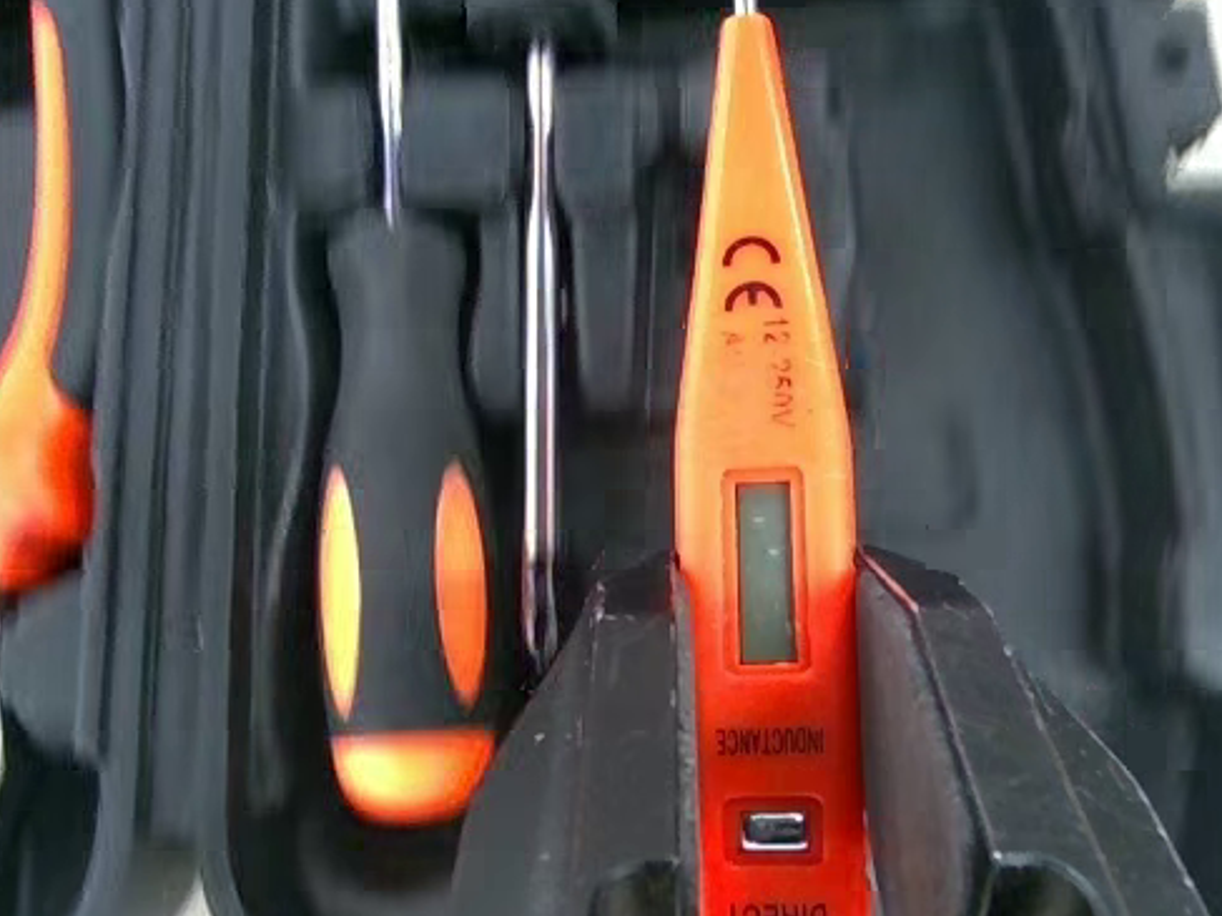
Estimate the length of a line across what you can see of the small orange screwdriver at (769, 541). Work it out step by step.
Actual size ≈ 1.6 cm
Opposite edges: (677, 545), (855, 538)
Apparent size = √((855 - 677)² + (545 - 538)²) = 178 px
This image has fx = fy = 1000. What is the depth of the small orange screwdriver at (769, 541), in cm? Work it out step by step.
Distance = focal length · actual size / apparent size = 1000 · 1.6 / 178 = 9.0 cm
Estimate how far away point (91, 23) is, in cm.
14.7
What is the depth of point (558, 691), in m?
0.075
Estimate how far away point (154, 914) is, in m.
0.130
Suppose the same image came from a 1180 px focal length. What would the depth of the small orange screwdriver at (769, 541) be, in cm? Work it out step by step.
Distance = focal length · actual size / apparent size = 1180 · 1.6 / 178 = 10.6 cm
